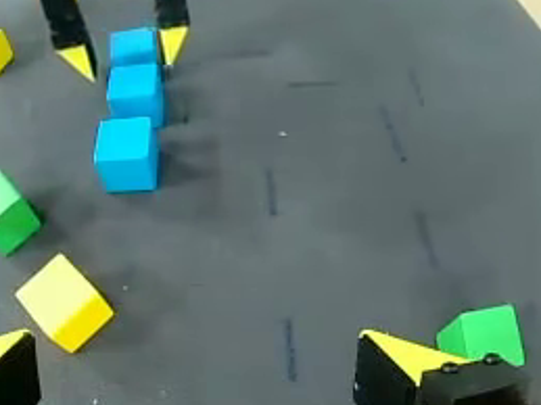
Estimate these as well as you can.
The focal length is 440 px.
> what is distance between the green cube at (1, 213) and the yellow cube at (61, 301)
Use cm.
6.5 cm.
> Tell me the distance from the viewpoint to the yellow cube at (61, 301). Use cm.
18.3 cm.
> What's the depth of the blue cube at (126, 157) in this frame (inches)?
9.0 in.
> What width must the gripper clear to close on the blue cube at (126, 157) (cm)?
3.4 cm.
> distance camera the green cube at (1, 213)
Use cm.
21.3 cm.
